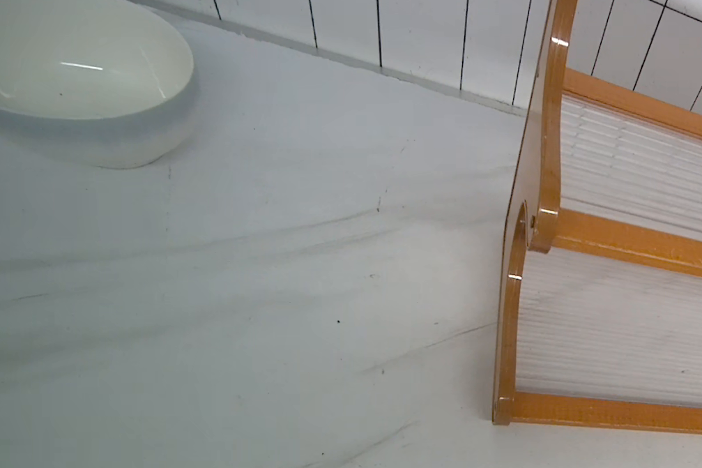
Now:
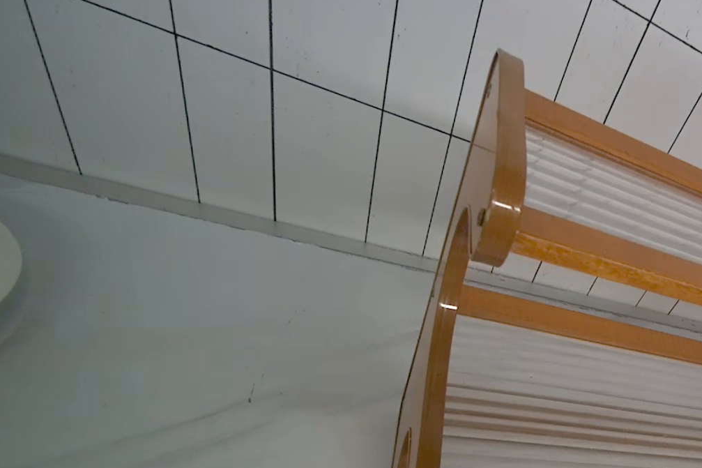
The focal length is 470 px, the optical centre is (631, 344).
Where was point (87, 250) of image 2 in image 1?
[236, 78]
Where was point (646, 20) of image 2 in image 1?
out of view
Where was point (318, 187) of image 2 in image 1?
[417, 25]
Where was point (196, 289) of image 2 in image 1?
[324, 117]
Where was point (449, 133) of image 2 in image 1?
out of view
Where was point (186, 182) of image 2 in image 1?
[305, 25]
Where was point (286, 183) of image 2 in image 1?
[389, 21]
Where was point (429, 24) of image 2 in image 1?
out of view
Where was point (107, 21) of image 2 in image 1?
out of view
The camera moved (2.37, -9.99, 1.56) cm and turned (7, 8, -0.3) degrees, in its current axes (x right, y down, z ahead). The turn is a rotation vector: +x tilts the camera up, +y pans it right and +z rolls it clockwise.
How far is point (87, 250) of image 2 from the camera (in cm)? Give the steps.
Match in image 1: (236, 78)
Lens distortion: small, but non-square pixels can throw off triangulation
Depth by eye ≈ 35.6 cm
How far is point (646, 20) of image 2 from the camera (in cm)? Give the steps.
Match in image 1: out of view, so can't triangulate
Depth by eye ≈ 40.0 cm
